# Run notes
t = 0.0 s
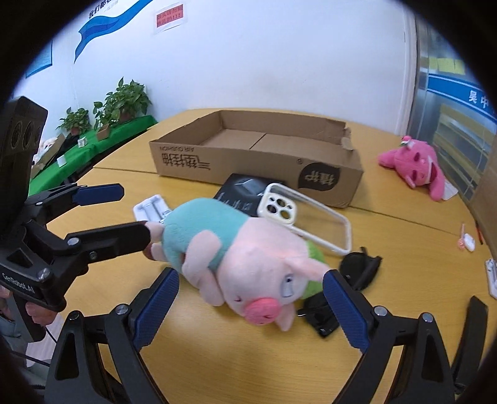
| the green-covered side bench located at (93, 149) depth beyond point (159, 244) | 63 centimetres |
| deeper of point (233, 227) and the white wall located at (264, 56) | The white wall located at (264, 56) |
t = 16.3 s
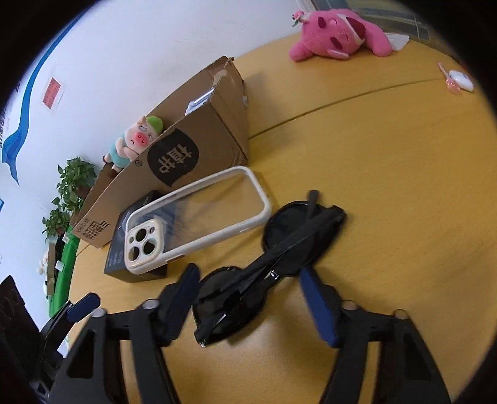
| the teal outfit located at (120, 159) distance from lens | 43 centimetres |
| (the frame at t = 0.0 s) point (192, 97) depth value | 101 centimetres |
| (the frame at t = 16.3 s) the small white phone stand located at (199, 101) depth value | 39 centimetres |
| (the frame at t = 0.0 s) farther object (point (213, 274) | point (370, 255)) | Point (370, 255) |
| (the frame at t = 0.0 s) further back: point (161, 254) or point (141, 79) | Point (141, 79) |
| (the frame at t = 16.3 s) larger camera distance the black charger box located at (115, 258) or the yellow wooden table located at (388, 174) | The black charger box |
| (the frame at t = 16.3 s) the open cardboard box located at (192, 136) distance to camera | 17 centimetres |
